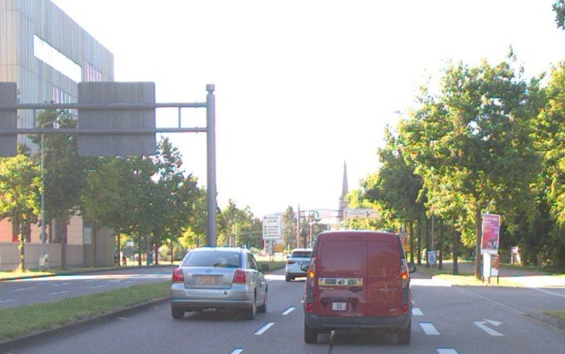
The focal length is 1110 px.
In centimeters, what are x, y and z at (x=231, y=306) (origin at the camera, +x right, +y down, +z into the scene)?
(-101, 247, 2221)

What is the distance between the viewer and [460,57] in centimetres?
5007

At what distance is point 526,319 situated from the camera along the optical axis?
2457cm

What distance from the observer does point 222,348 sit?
1691 centimetres

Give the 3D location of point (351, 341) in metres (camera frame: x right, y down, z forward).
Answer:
(1.14, 2.61, 18.31)

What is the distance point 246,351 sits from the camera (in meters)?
16.4

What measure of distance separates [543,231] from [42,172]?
3127 cm

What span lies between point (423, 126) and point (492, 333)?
96.4 ft

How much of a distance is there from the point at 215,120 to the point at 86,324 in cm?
2760

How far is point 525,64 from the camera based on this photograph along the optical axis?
49480 mm

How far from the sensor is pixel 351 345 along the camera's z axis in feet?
58.0

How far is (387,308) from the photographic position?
16.9m

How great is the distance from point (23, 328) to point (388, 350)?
5.55 m

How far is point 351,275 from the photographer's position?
16918 millimetres

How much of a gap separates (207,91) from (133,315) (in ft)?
78.1

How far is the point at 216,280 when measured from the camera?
73.0 feet

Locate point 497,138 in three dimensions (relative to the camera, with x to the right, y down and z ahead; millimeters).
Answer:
(9262, -1606, 47411)
